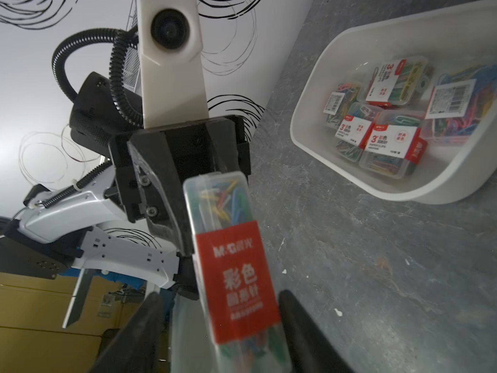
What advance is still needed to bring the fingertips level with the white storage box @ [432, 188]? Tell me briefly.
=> Roughly 8.9 centimetres.
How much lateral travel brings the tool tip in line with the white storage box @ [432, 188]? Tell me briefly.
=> About 16.1 centimetres to the right, I think.
